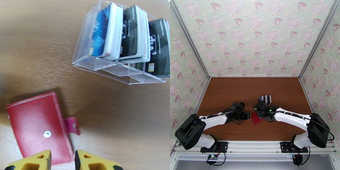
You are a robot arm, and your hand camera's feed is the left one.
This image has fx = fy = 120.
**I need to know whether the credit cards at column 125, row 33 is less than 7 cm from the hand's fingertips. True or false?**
False.

